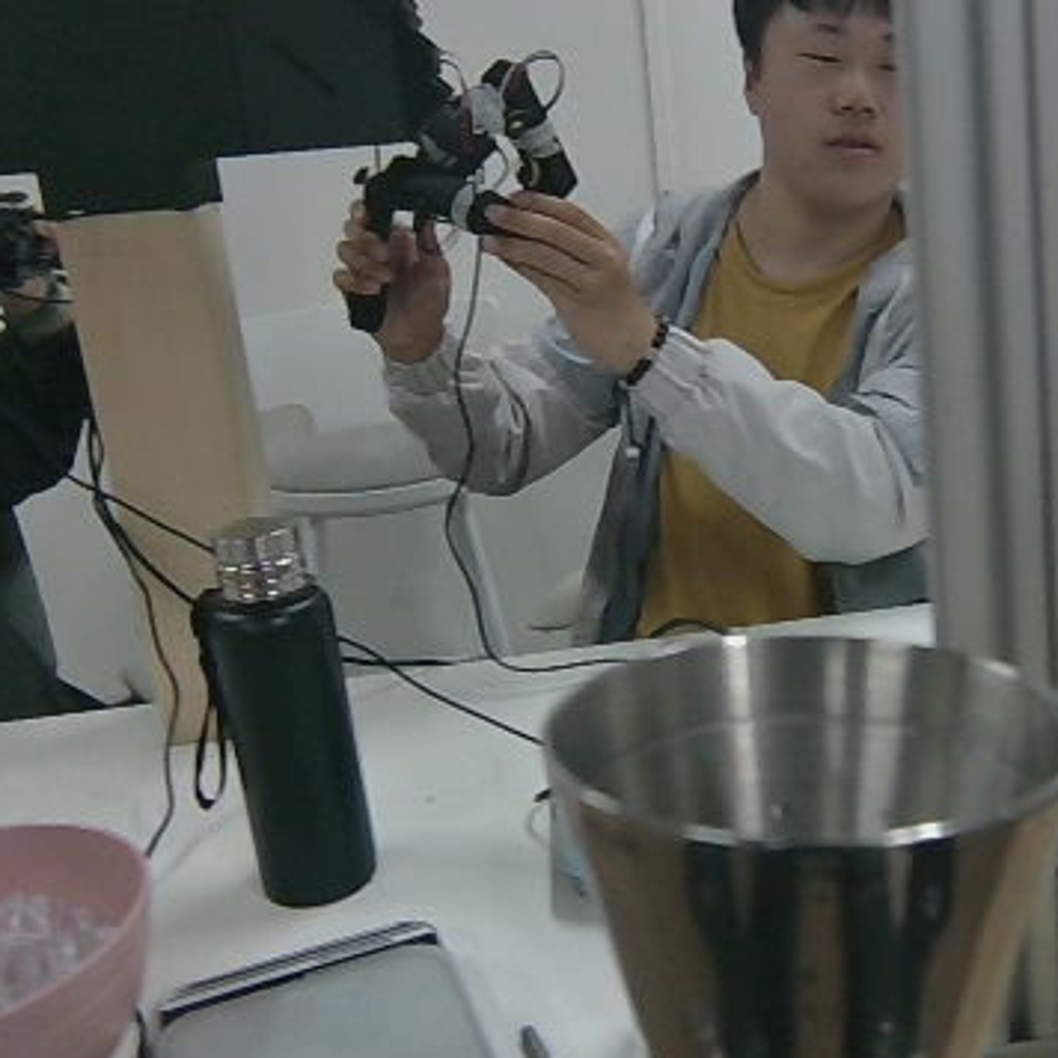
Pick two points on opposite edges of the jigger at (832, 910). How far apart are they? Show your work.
Actual span ≈ 4.1 cm
Edge pixels: (604, 910), (1029, 910)
Span in the image = 1029 - 604 = 425 px
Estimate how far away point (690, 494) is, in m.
1.333
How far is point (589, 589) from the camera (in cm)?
147.2
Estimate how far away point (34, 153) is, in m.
0.930
